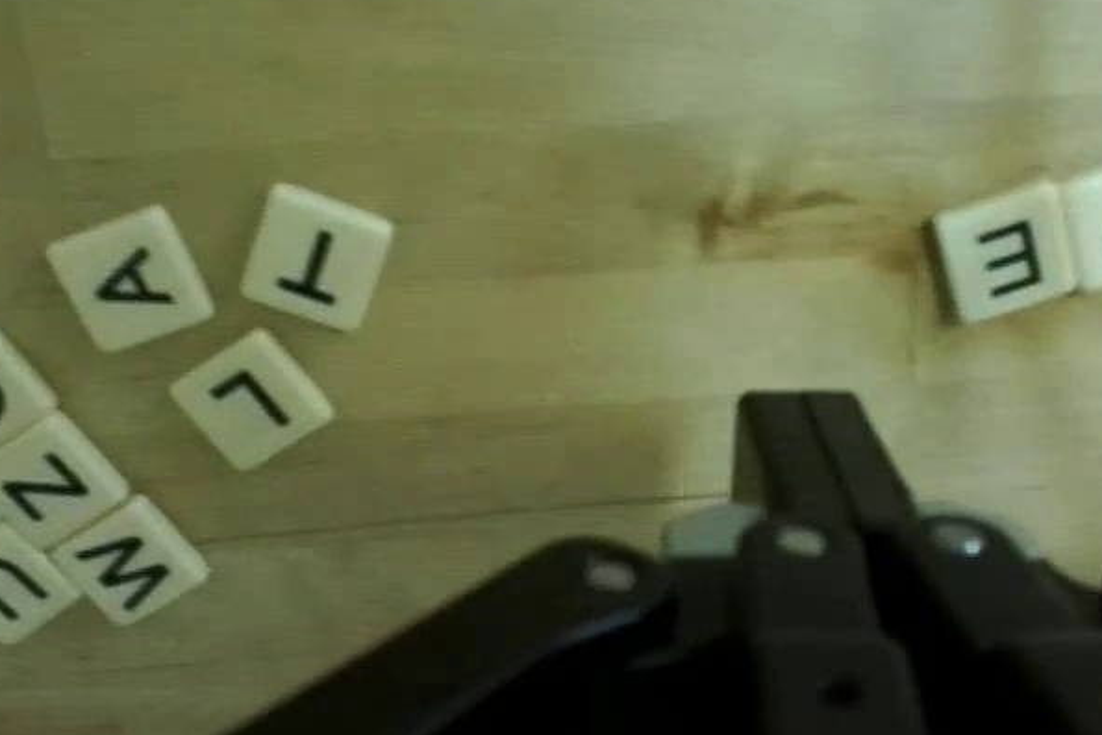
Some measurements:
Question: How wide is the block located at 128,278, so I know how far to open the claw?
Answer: Something like 2.0 cm.

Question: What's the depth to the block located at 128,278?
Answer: Somewhere near 20.3 cm.

